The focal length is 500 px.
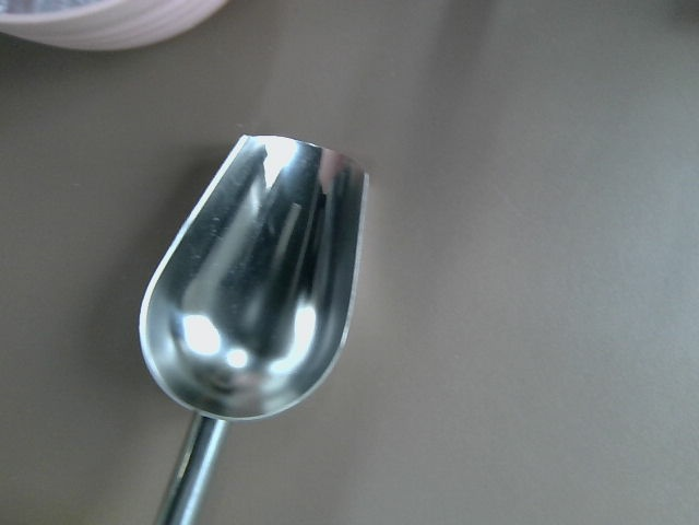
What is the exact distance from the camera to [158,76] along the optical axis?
0.964 ft

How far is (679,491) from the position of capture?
26.0 cm

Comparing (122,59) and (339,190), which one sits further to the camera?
(122,59)

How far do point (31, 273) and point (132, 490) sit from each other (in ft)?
0.45

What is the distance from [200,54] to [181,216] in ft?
0.31

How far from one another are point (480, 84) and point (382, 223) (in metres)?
0.09

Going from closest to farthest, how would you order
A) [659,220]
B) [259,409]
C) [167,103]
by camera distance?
[259,409] < [659,220] < [167,103]

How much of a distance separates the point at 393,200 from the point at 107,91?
0.590ft

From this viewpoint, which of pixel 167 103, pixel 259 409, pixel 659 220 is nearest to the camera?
pixel 259 409

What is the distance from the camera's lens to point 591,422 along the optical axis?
265 mm

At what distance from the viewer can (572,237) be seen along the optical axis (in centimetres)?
27.1

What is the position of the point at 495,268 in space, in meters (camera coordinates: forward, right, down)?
(0.274, 0.078, 0.004)

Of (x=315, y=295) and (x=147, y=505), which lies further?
(x=147, y=505)

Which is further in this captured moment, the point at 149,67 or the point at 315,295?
the point at 149,67

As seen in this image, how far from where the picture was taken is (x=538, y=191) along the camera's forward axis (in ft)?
0.90

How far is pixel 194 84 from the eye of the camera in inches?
11.49

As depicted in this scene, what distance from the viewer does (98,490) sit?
0.930 ft

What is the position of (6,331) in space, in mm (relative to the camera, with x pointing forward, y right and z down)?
(293, -201, 41)

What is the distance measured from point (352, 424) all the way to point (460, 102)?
187 millimetres

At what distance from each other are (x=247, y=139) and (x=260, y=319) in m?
0.09

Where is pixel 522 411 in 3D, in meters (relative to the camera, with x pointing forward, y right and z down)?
(0.269, 0.091, 0.080)

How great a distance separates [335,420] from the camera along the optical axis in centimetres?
27.6

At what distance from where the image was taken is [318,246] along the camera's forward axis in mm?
259
